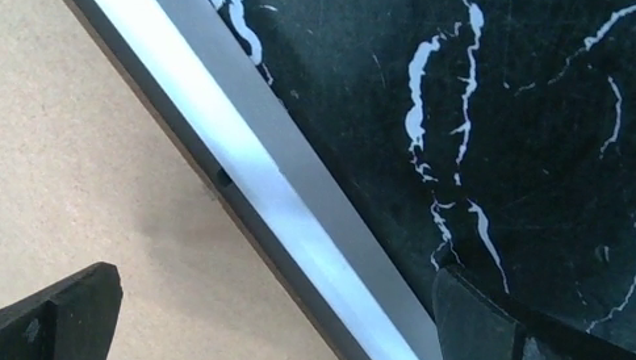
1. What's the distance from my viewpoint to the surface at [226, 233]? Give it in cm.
The surface at [226, 233] sits about 16.2 cm away.
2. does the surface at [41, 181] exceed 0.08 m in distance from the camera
yes
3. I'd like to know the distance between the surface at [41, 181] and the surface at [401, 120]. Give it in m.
Approximately 0.125 m.
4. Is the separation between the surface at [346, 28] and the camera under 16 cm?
yes
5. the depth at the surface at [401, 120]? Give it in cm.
Maybe 13.0 cm.
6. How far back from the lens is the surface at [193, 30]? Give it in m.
The camera is 0.133 m from the surface at [193, 30].
